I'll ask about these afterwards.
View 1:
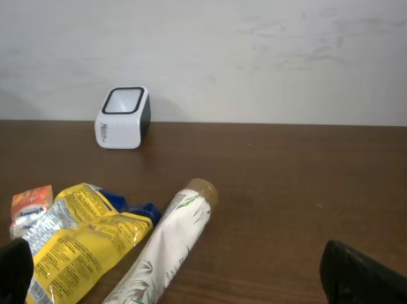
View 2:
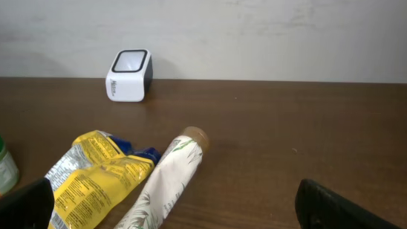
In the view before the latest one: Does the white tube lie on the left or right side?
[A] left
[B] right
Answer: A
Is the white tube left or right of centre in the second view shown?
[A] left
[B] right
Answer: A
